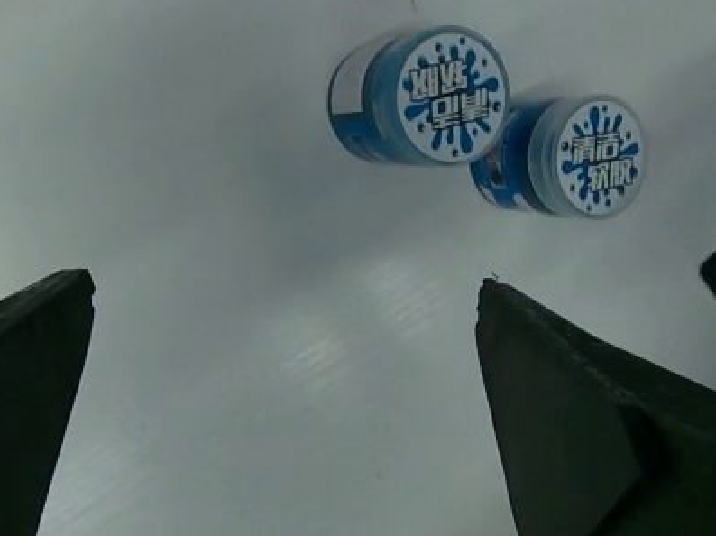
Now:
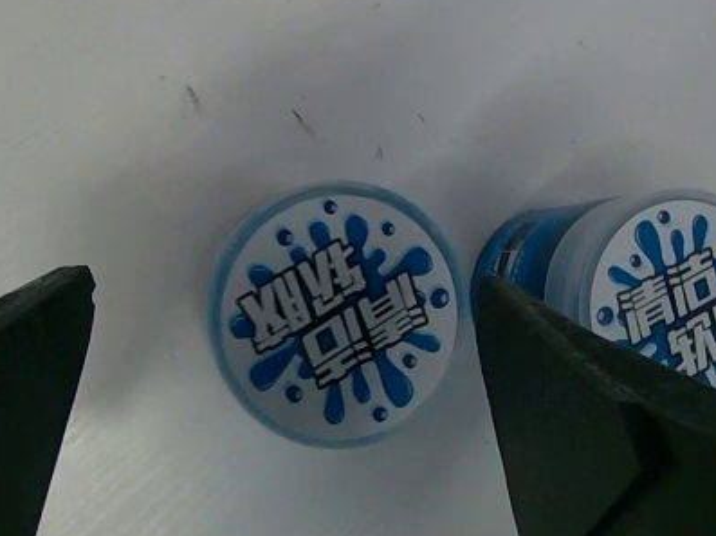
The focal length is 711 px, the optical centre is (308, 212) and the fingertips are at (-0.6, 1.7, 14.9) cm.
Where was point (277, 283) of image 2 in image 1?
[429, 69]
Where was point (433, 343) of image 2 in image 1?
[488, 128]
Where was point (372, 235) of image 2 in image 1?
[477, 63]
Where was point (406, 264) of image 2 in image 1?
[487, 84]
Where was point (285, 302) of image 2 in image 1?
[430, 80]
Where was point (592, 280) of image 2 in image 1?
[563, 126]
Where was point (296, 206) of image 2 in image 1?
[447, 34]
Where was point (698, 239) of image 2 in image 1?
[615, 125]
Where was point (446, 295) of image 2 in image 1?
[500, 106]
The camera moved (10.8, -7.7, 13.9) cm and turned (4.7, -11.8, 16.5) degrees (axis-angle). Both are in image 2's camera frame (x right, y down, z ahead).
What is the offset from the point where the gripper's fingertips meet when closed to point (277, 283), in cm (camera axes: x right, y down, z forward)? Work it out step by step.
Match in image 1: (429, 69)
Lens distortion: small
With the camera's turn undone = (429, 69) rotated by (-4.7, 11.8, -16.5) degrees = (542, 72)
Shift in x = 542 - 277 = 265 px
Pixels from centre = 542 - 308 = 234 px
Depth = (focal length * move right - pixels from centre * move ahead) / shift = (711 * 10.8 - 234 * 13.9) / 265 = (7678.8 - 3252.6) / 265 = 4426.2 / 265 = 16.7 cm
Right of the camera = (x - centre x) * depth / focal length = (277 - 308) * 16.7 / 711 = -0.7 cm
Down from the camera = (y - centre y) * depth / focal length = (283 - 212) * 16.7 / 711 = 1.7 cm
Offset = (right, down, depth) - fingertips = (-0.7, 1.7, 16.7) - (-0.6, 1.7, 14.9) = (-0.1, 0.0, 1.8) cm
Between the fingers? maybe
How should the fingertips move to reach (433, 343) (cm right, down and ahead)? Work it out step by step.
Match in image 1: (488, 128)
Lens distortion: small
With the camera's turn undone = (488, 128) rotated by (-4.7, 11.8, -16.5) degrees = (624, 110)
Shift in y = 110 - 343 = -233 px
Pixels from centre = 110 - 212 = -102 px
Depth = (focal length * move down - pixels from centre * move ahead) / shift = (711 * (-7.7) - (-102) * 13.9) / (-233) = (-5474.7 - (-1417.8)) / (-233) = -4056.9 / (-233) = 17.4 cm
Right of the camera = (x - centre x) * depth / focal length = (433 - 308) * 17.4 / 711 = 3.1 cm
Down from the camera = (y - centre y) * depth / focal length = (343 - 212) * 17.4 / 711 = 3.2 cm
Offset = (right, down, depth) - fingertips = (3.1, 3.2, 17.4) - (-0.6, 1.7, 14.9) = (3.7, 1.5, 2.5) cm
Between the fingers? no
